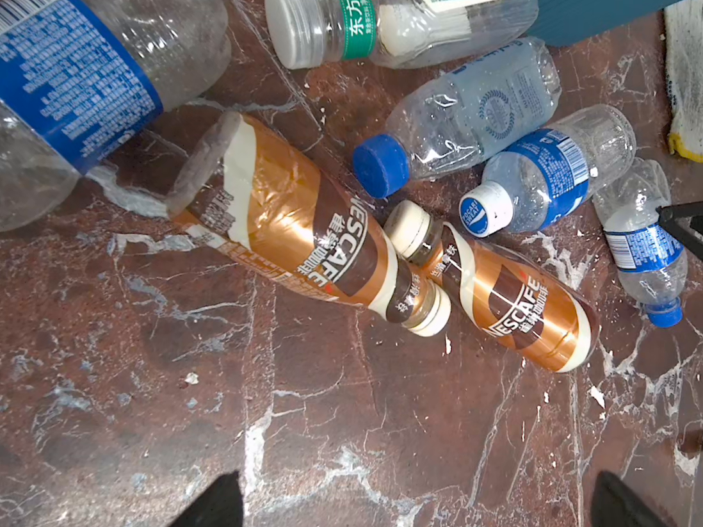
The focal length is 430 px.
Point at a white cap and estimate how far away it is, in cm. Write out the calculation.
Pixel: (488, 203)
Edge pixels: (472, 189), (499, 230)
Span in pixels = sqrt((499 - 472)**2 + (230 - 189)**2) = 49 px
Actual span ~ 3.0 cm
Distance = focal length * actual span / span in pixels = 430 * 3.0 / 49 = 26.3 cm
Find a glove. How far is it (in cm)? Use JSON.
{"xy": [693, 81], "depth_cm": 51.8}
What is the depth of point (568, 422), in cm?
38.4
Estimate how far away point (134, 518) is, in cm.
20.7
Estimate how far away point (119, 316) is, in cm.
20.6
